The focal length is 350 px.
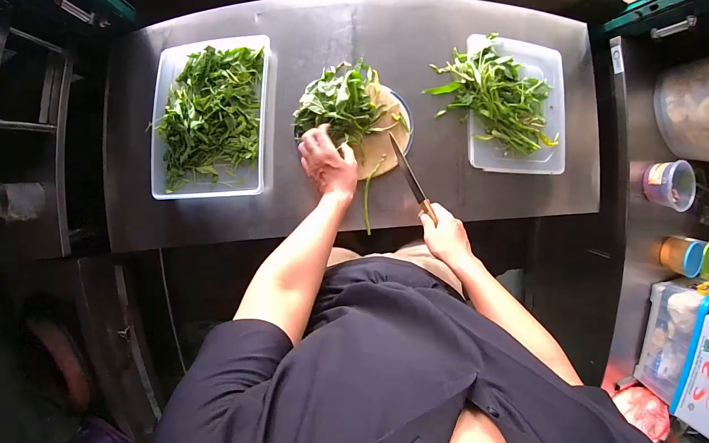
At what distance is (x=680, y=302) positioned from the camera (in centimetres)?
69.5

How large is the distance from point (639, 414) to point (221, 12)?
5.721 ft

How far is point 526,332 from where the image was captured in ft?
1.52

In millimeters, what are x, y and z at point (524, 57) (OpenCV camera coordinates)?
(418, -434, 751)

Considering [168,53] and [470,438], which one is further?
[168,53]

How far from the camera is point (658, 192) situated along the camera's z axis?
0.71 meters

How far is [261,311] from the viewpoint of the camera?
1.349 feet

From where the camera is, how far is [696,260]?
2.251ft

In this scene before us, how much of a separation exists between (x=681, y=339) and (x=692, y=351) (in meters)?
0.08

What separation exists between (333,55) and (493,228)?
4.154ft

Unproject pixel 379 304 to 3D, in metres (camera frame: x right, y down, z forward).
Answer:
(0.029, 0.102, 0.419)

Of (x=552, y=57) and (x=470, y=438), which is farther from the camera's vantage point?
(x=552, y=57)

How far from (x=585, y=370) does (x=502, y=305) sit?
2.734 feet

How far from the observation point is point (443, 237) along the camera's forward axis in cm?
62.2

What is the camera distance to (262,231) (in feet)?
2.65

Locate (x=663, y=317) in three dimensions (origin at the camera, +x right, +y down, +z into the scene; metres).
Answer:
(0.976, 0.308, 0.761)

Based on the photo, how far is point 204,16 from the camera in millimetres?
692

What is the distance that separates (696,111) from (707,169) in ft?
1.05

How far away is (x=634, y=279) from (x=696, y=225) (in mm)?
388

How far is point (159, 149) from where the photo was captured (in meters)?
0.71
